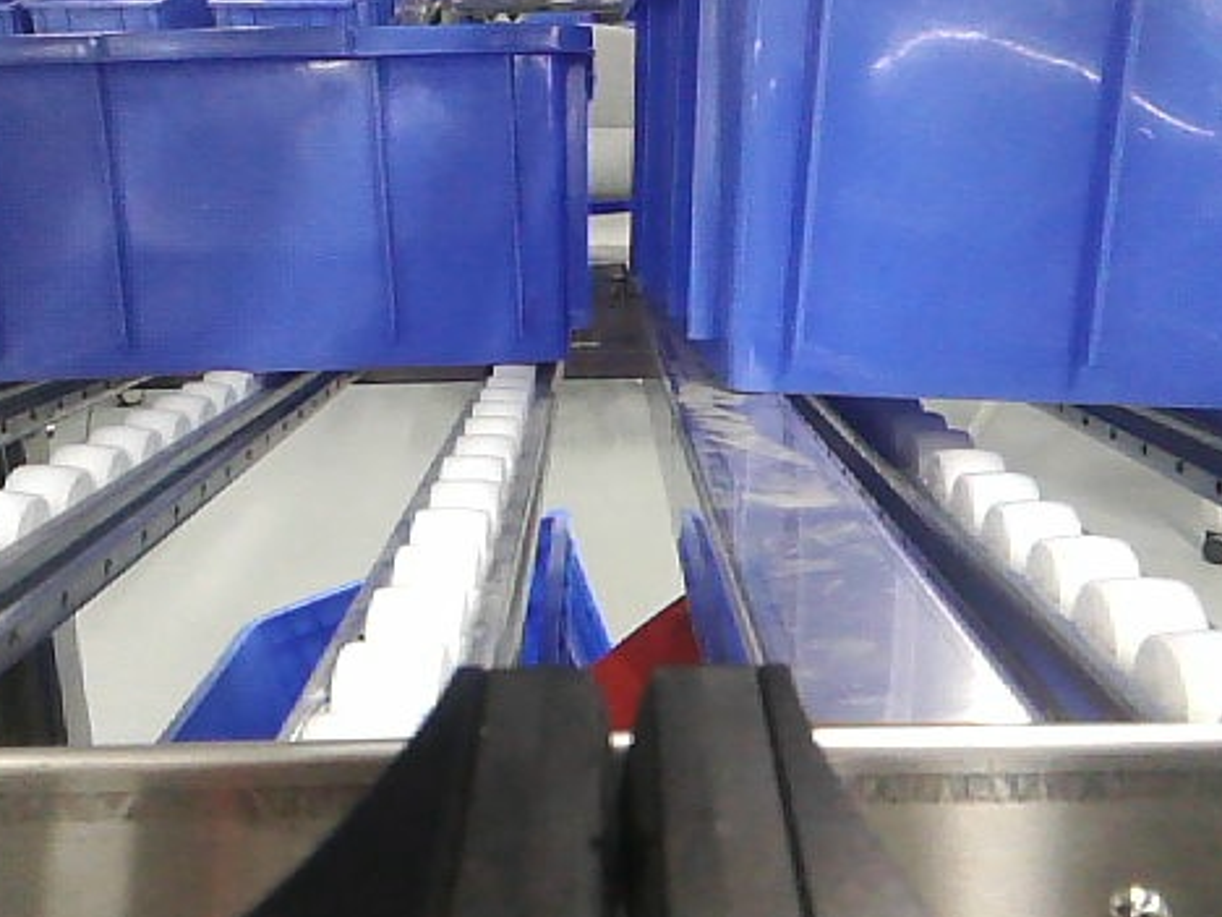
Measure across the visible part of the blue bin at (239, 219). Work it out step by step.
Actual size ≈ 16.6 cm
Edge pixels: (233, 29), (244, 366)
Size in pixels = √((244 - 233)² + (366 - 29)²) = 337 px
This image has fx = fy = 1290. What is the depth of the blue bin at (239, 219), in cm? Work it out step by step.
Distance = focal length · actual size / size in pixels = 1290 · 16.6 / 337 = 63.5 cm
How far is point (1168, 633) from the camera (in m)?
0.285
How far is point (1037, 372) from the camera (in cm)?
46.5
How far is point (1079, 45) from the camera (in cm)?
42.9
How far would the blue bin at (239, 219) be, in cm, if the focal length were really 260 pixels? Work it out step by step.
Distance = focal length · actual size / size in pixels = 260 · 16.6 / 337 = 12.8 cm
